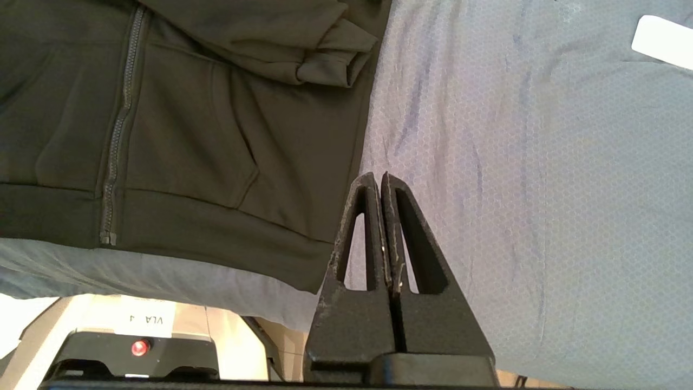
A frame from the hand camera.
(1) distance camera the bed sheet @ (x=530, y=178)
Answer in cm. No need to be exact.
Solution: ~36 cm.
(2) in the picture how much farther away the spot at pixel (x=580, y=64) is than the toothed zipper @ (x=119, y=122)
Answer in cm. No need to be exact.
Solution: ~5 cm.
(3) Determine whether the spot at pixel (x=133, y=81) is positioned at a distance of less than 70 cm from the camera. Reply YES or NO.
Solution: YES.
